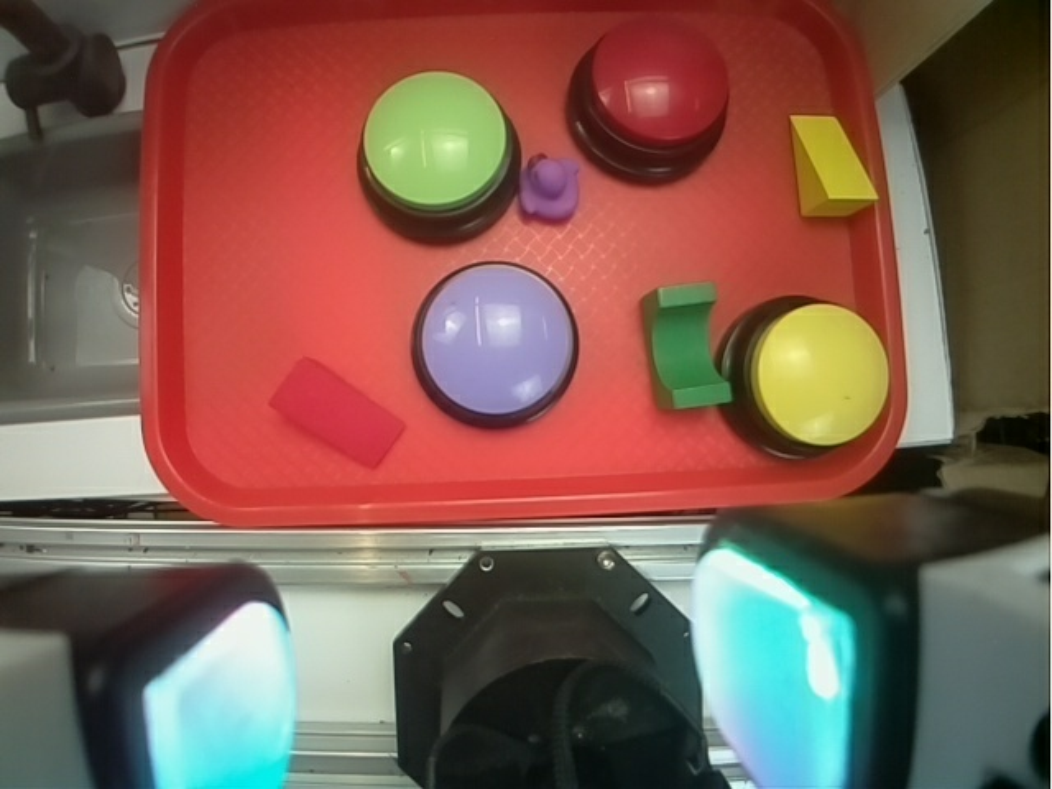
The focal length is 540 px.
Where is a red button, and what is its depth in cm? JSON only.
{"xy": [653, 86], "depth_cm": 25.8}
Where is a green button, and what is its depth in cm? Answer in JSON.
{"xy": [436, 148], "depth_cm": 25.3}
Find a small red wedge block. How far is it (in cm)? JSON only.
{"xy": [337, 413], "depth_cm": 27.4}
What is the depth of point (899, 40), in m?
0.264
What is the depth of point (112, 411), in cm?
29.2
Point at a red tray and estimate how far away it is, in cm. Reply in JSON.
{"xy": [216, 198], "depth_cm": 28.8}
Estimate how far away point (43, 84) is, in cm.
27.3
